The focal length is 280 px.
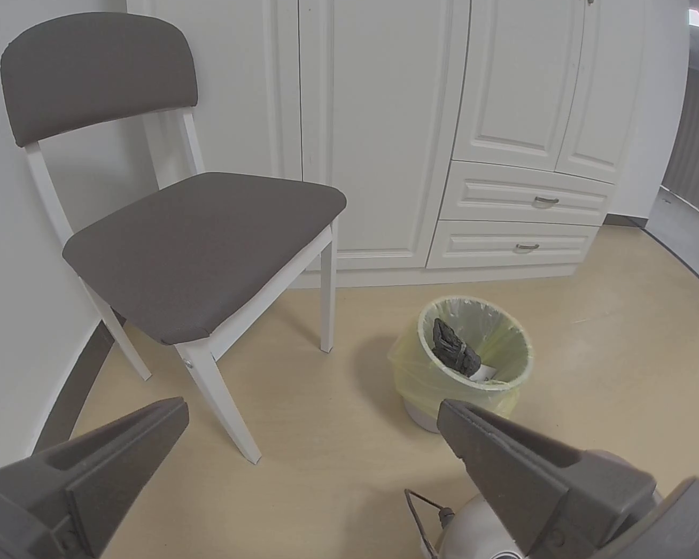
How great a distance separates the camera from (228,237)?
0.33m

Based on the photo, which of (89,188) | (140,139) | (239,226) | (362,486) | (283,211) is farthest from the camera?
(140,139)

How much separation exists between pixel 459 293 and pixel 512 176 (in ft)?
1.41

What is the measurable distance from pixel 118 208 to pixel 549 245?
4.981ft

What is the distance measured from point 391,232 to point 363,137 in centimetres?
29.4

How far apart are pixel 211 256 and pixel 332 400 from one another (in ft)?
1.53

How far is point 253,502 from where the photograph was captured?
16.68 inches

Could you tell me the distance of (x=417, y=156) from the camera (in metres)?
0.68

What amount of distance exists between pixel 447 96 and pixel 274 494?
3.131ft

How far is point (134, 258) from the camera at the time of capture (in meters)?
0.28

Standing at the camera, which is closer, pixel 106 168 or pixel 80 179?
pixel 80 179

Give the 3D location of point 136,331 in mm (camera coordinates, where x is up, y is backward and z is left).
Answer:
(-170, -698, 652)

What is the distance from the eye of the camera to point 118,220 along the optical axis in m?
0.36

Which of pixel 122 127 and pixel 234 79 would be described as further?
pixel 122 127

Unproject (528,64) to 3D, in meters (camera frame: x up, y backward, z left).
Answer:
(0.551, -0.546, -0.492)

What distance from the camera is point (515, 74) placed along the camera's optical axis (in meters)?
0.56

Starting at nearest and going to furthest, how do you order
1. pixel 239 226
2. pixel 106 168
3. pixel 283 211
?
pixel 239 226
pixel 283 211
pixel 106 168

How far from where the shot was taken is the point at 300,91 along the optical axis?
0.54 metres

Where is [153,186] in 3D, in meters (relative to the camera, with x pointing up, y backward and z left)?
(0.339, -0.825, 0.708)

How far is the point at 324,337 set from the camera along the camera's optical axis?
2.280 feet

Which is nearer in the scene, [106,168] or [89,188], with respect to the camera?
[89,188]

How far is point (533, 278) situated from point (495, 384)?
0.86m

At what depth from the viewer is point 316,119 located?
586 mm
